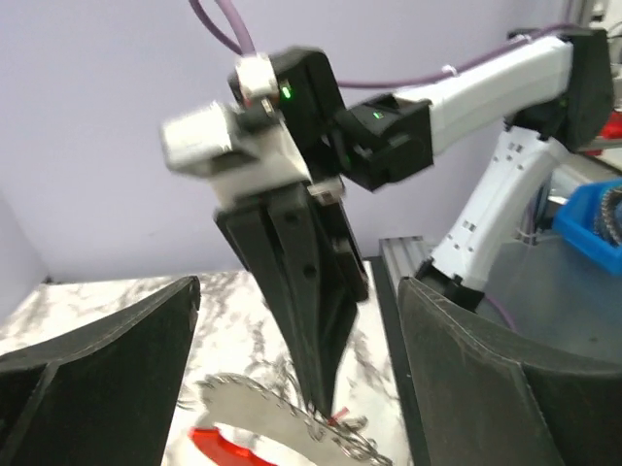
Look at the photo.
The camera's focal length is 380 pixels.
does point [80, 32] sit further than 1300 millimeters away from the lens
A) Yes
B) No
B
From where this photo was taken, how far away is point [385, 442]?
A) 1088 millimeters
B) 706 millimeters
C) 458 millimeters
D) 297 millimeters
C
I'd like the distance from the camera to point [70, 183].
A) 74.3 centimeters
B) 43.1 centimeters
A
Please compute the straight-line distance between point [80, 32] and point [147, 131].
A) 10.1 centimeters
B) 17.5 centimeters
B
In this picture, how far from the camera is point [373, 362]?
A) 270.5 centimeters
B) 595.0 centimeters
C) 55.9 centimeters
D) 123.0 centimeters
C
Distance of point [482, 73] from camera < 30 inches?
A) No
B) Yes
B
